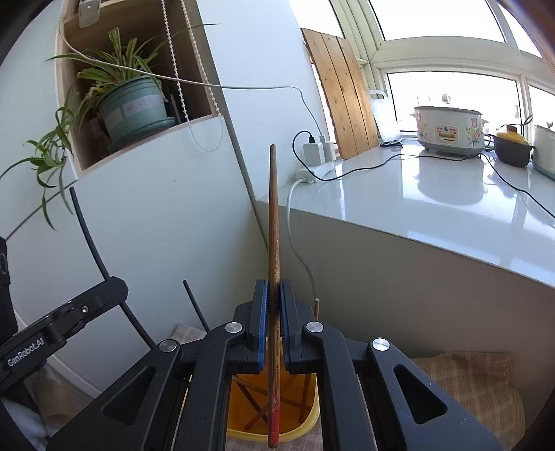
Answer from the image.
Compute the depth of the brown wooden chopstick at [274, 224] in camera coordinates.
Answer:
about 14.1 cm
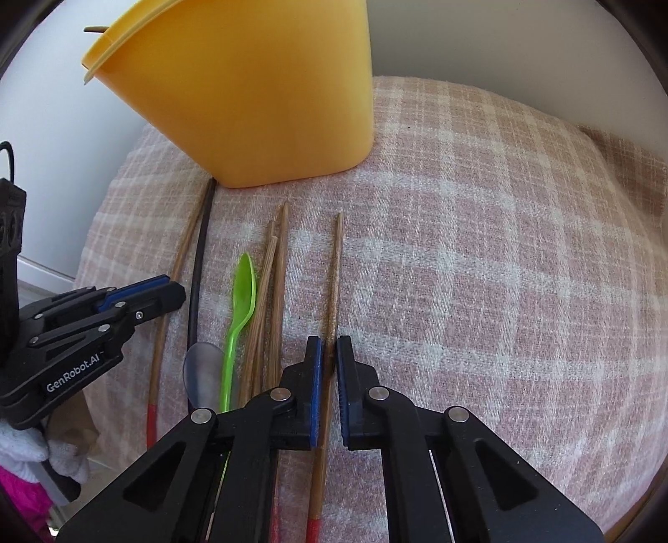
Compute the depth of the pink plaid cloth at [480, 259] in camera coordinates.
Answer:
about 11.8 cm
